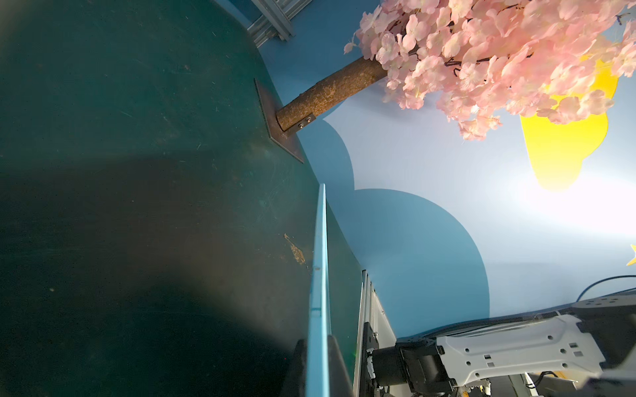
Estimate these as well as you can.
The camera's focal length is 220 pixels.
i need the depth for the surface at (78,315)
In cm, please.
12.2 centimeters, roughly.
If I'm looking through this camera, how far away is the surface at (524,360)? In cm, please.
Looks like 34.8 centimeters.
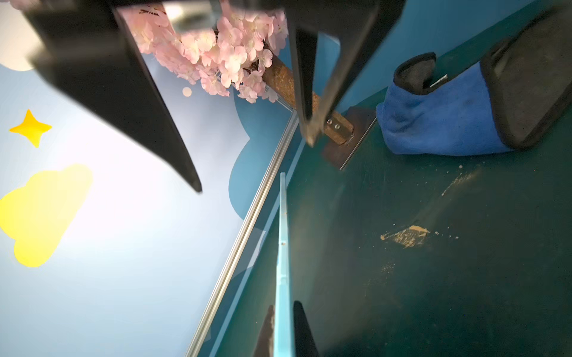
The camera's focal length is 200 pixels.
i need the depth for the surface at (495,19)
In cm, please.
28.2 centimeters, roughly.
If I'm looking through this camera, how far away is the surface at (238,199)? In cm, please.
Looks like 62.2 centimeters.
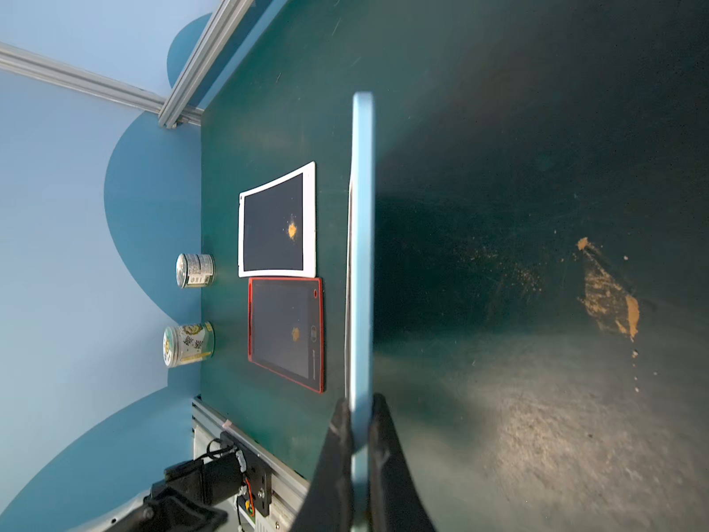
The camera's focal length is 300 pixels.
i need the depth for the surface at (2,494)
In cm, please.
58.6 centimeters, roughly.
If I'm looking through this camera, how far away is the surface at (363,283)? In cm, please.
Looks like 8.8 centimeters.
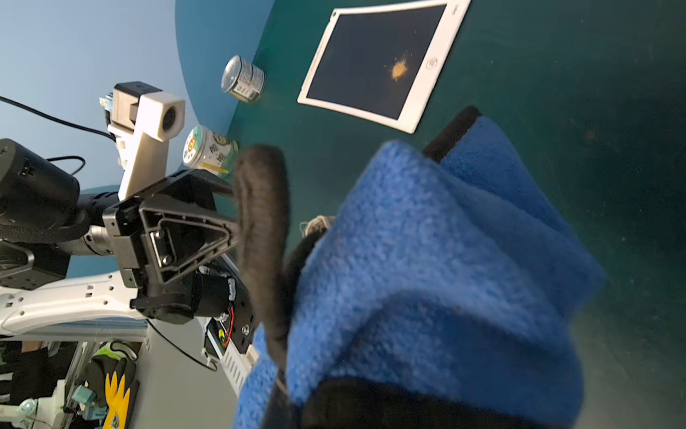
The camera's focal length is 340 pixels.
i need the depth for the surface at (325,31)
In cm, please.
56.0 centimeters, roughly.
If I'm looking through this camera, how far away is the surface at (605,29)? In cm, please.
Looks like 29.0 centimeters.
